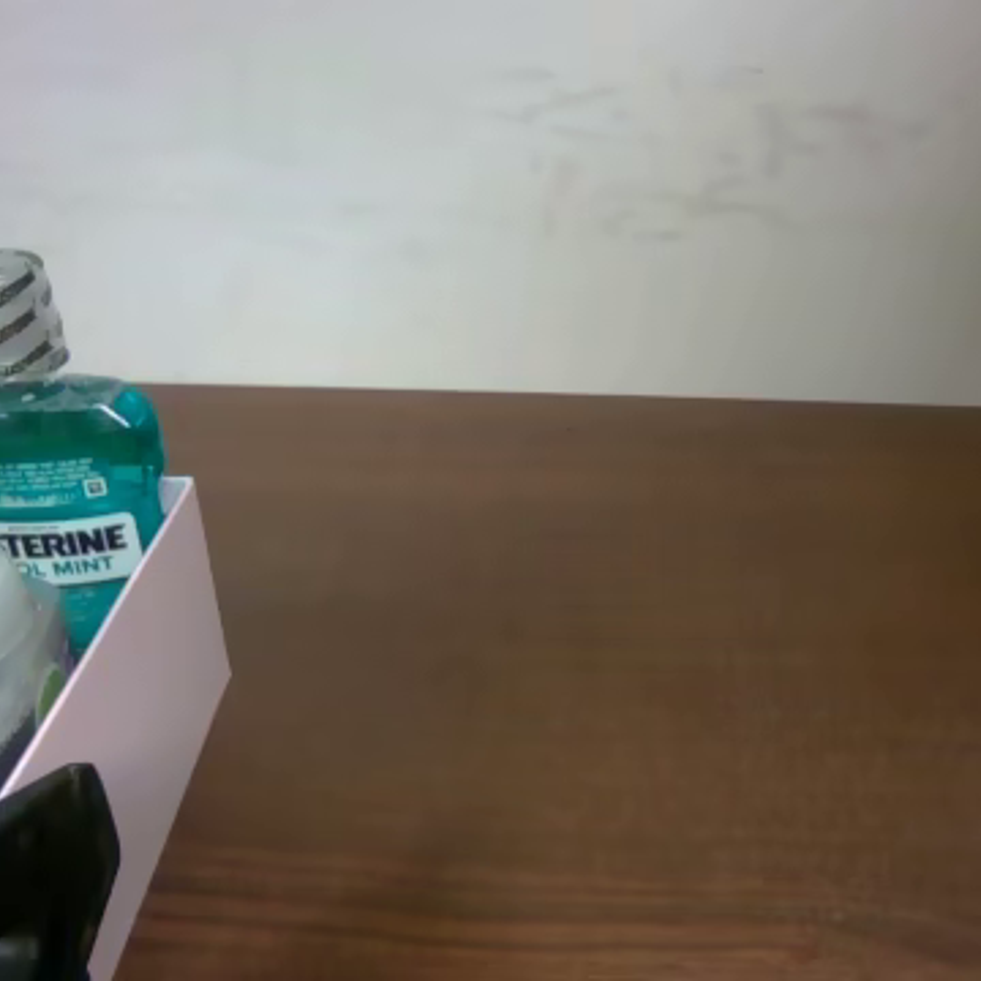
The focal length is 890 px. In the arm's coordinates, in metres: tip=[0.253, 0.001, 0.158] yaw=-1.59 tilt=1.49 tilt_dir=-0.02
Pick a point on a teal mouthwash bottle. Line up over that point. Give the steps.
Teal mouthwash bottle: pixel (50, 472)
Going straight down, the gripper lands: below the image
Gap right in the image ≈ -0.153 m
Gap up in the image ≈ 0.179 m
Image right, in the arm's axes = (cos(yaw), sin(yaw)) = (cos(-1.59), sin(-1.59)) = (-0.019, -1.000)
Image up, in the arm's axes = (-sin(yaw), cos(yaw)) = (1.000, -0.019)
Move = gap right · image right + gap up · image up = -0.153 · (-0.019, -1.000) + 0.179 · (1.000, -0.019) = (0.182, 0.150) m
Goal = tip + move = (0.253, 0.001) + (0.182, 0.150) = (0.435, 0.151) m
Length of the move = √(0.182² + 0.150²) = 0.236 m
Lined up before moving (within 0.02 m)? 0.236 ≥ 0.02, so no
